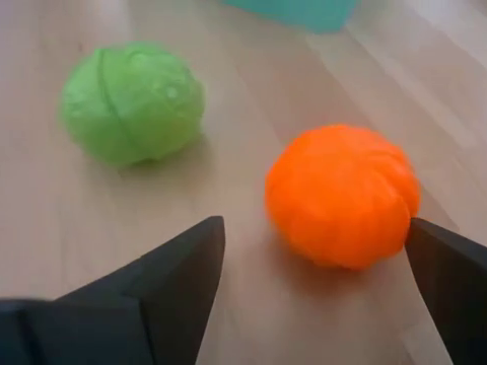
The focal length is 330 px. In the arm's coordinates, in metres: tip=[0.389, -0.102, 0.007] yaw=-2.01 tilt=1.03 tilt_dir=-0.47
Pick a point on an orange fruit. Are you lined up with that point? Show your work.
Orange fruit: at (342, 195)
Where the gripper would land, going straight down: (320, 235)
Gap right in the image ~ 0.005 m
Gap up in the image ~ 0.003 m
Image right, in the arm's axes = (cos(yaw), sin(yaw)) = (cos(-2.01), sin(-2.01)) = (-0.425, -0.905)
Image up, in the arm's axes = (-sin(yaw), cos(yaw)) = (0.905, -0.425)
Move = gap right * image right + gap up * image up = 0.005 * (-0.425, -0.905) + 0.003 * (0.905, -0.425) = (0.001, -0.006) m
New position = tip + move = (0.389, -0.102) + (0.001, -0.006) = (0.390, -0.108) m
Distance to move = sqrt(0.001**2 + (-0.006)**2) = 0.006 m
Lined up (within 0.02 m)? 0.006 < 0.02, so yes
